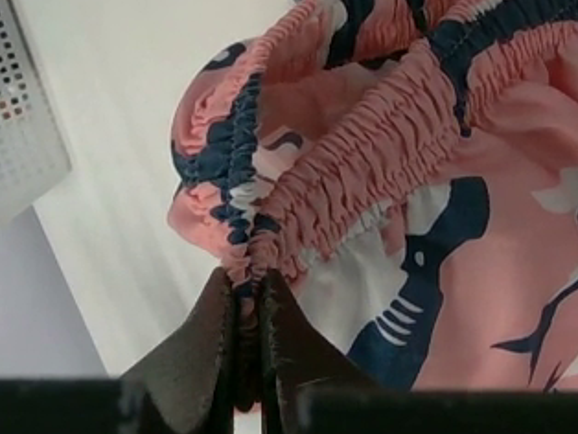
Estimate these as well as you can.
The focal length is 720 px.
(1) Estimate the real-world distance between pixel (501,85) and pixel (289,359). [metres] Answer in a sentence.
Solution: That's roughly 0.144 metres.
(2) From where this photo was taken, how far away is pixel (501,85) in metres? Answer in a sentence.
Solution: That's 0.203 metres.
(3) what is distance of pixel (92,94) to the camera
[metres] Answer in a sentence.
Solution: Pixel (92,94) sits about 0.613 metres away.
